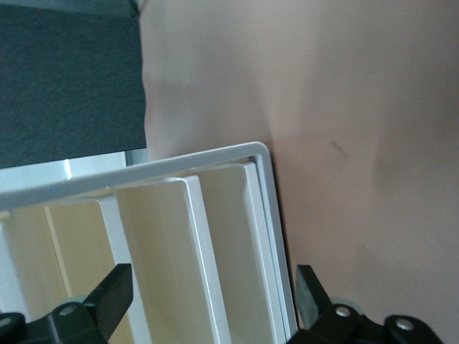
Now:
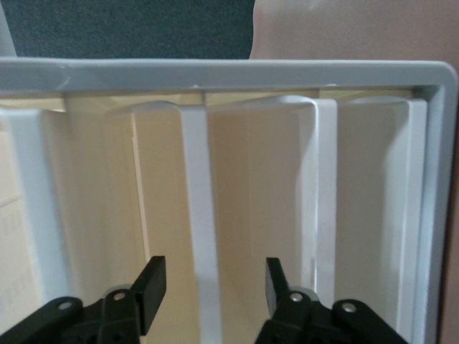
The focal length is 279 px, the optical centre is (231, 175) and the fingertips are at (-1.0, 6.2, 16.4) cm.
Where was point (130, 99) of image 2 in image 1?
[58, 200]
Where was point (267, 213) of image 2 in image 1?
[174, 250]
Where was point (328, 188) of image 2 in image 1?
[203, 229]
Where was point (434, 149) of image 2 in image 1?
[265, 191]
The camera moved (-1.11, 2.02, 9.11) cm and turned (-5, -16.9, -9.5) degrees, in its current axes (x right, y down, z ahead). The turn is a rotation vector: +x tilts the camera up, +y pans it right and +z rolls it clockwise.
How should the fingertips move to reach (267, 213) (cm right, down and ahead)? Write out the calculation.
Same point in image 1: (174, 250)
Lens distortion: small, but there's too little parallax to triangulate reliably
Depth by eye: about 22.6 cm
Right of the camera = (x - centre x) * depth / focal length = (267 - 231) * 22.6 / 279 = 2.9 cm
Down from the camera = (y - centre y) * depth / focal length = (213 - 175) * 22.6 / 279 = 3.1 cm
From the fingertips = (right, down, depth) - fingertips = (2.9, 3.1, 22.6) - (-1.0, 6.2, 16.4) = (3.9, -3.1, 6.2) cm
Between the fingers? no
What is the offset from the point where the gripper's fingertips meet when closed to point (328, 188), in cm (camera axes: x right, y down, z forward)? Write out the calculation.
Same point in image 1: (203, 229)
Lens distortion: small
Corrected for the turn = (203, 229) rotated by (5, 16.9, 9.5) degrees = (279, 206)
Shift in x = 279 - 328 = -49 px
Pixels from centre = 279 - 231 = 48 px
Depth = (focal length * move right - pixels from centre * move ahead) / shift = (279 * (-1.11) - 48 * 9.11) / (-49) = (-309.69 - 437.28) / (-49) = -746.97 / (-49) = 15.2 cm
Right of the camera = (x - centre x) * depth / focal length = (328 - 231) * 15.2 / 279 = 5.3 cm
Down from the camera = (y - centre y) * depth / focal length = (188 - 175) * 15.2 / 279 = 0.7 cm
From the fingertips = (right, down, depth) - fingertips = (5.3, 0.7, 15.2) - (-1.0, 6.2, 16.4) = (6.3, -5.5, -1.2) cm
Between the fingers? no
